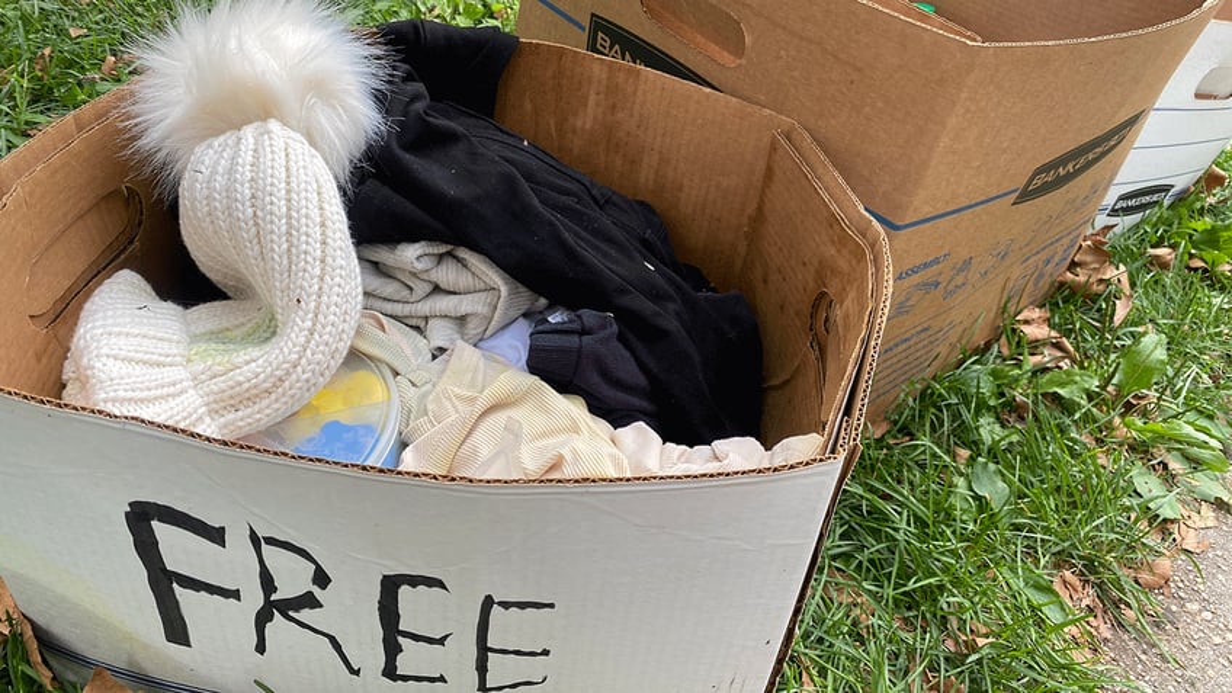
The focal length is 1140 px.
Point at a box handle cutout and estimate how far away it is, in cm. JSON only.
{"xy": [82, 253], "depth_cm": 62.6}
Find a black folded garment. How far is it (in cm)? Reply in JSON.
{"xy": [552, 230], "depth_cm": 65.8}
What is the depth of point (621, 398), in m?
0.666
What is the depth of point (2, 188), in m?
0.573
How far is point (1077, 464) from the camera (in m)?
0.831
